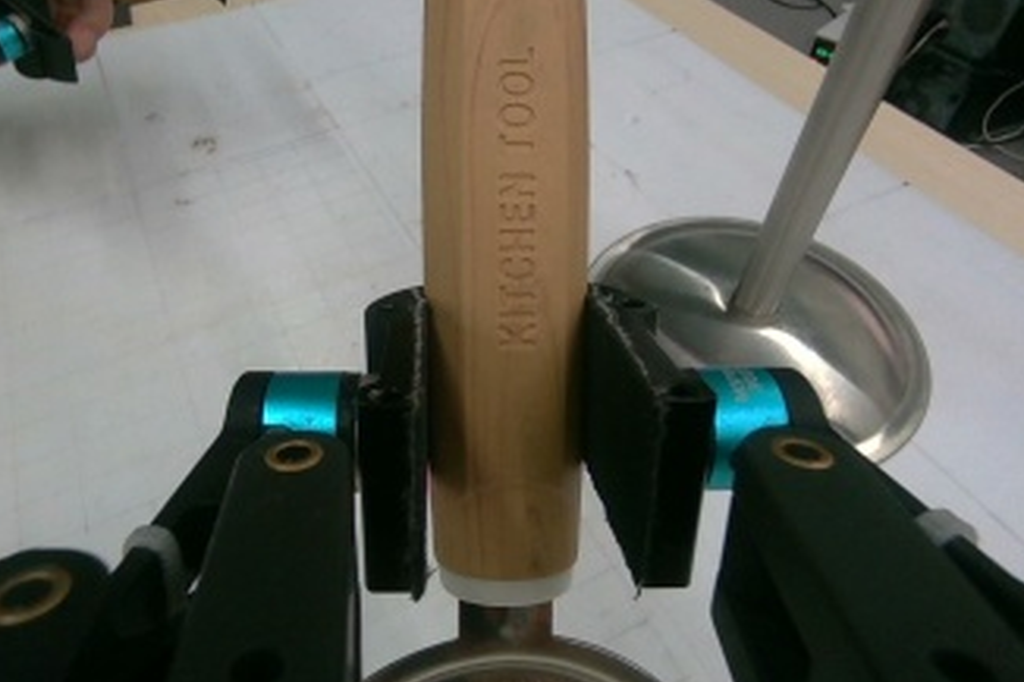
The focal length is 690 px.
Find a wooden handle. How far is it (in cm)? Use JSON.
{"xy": [504, 1], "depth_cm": 8.8}
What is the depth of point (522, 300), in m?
0.091
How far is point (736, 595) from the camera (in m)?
0.070
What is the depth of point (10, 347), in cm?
31.5
